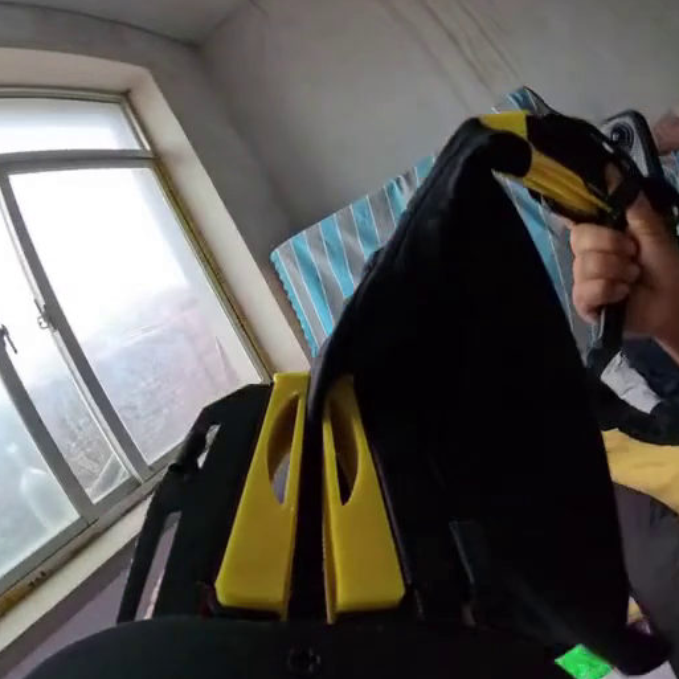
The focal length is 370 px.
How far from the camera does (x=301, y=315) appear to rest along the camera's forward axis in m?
1.87

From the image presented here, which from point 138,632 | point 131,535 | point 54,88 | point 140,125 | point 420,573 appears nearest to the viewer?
point 138,632

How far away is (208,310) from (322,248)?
667 mm

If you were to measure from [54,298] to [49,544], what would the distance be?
0.86 m

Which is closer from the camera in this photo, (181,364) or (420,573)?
(420,573)

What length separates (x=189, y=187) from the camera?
1.84 m

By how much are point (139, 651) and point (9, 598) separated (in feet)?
4.05

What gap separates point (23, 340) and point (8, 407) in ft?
0.80

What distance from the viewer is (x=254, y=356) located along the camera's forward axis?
1955mm

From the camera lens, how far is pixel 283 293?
1957 mm

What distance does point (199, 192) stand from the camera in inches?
72.19

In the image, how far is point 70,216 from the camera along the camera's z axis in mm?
1281

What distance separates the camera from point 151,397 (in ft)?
4.53

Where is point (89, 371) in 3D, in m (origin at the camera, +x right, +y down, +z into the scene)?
(-0.902, 0.098, 1.151)

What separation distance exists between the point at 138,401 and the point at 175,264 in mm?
759

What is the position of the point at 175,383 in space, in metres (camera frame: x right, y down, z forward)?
(-0.715, 0.183, 1.515)

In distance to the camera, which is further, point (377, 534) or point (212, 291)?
point (212, 291)

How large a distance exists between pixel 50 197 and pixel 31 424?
95.7 cm

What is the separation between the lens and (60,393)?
1.05 m

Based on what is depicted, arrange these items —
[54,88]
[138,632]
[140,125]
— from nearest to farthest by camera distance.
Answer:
[138,632], [54,88], [140,125]

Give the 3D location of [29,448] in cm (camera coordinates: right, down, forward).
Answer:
(-98.1, 32.5, 88.6)

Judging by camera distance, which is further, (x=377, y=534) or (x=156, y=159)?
(x=156, y=159)

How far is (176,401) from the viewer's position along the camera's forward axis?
1486 millimetres
